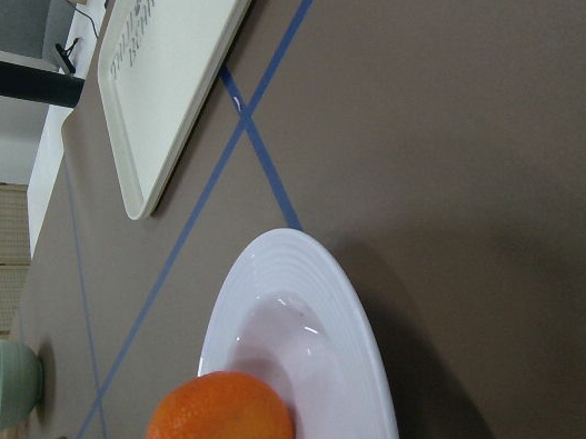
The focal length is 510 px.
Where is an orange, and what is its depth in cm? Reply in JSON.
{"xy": [225, 421], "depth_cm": 21.9}
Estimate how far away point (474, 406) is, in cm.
19.7
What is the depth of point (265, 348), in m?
0.26
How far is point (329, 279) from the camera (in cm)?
19.7
